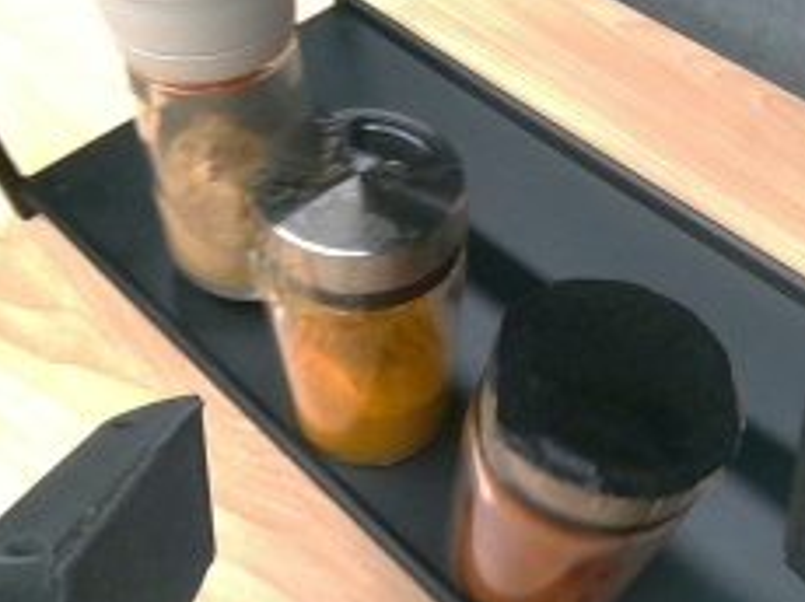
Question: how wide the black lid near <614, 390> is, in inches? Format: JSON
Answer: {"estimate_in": 1.9}

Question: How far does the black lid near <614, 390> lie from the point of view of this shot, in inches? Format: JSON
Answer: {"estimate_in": 6.1}

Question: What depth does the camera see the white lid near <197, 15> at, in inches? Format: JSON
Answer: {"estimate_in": 8.0}

